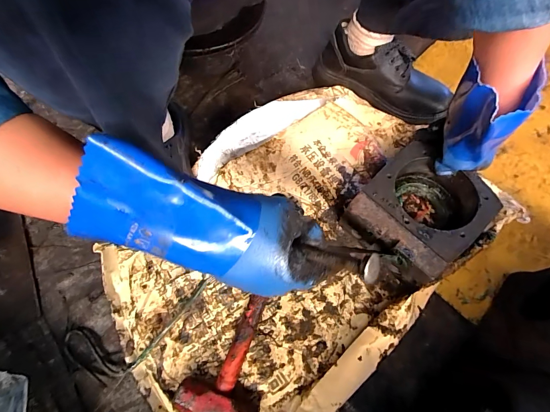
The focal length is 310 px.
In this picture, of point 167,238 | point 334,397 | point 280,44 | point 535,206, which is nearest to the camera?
point 167,238

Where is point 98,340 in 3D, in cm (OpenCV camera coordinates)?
(-26.3, 20.1, 44.8)

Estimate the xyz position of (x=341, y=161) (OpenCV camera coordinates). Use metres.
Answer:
(0.113, -0.077, 0.531)

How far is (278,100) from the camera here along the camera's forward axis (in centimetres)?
54.9

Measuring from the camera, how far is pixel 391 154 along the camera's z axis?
550mm

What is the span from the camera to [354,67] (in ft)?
1.807

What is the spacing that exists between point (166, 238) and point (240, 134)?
0.382 meters

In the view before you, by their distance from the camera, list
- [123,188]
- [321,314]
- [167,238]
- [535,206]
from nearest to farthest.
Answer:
[123,188] → [167,238] → [321,314] → [535,206]

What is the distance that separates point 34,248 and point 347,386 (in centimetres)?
52.1

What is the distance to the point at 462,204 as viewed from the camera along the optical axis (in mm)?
482

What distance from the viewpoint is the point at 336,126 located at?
54.3 cm

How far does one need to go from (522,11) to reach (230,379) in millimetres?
486

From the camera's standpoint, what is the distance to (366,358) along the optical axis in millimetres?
400

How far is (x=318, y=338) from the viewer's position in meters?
0.440

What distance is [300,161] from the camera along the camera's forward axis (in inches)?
21.04

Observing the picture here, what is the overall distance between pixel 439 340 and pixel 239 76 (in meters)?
0.583

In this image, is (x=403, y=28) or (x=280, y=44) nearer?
(x=403, y=28)

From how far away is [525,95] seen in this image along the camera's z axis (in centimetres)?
32.4

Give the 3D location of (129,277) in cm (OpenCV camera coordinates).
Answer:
(-22.5, 11.0, 46.6)

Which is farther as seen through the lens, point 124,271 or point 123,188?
point 124,271

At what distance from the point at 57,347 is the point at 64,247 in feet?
0.502

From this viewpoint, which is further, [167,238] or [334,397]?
[334,397]

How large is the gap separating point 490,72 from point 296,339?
0.394 m
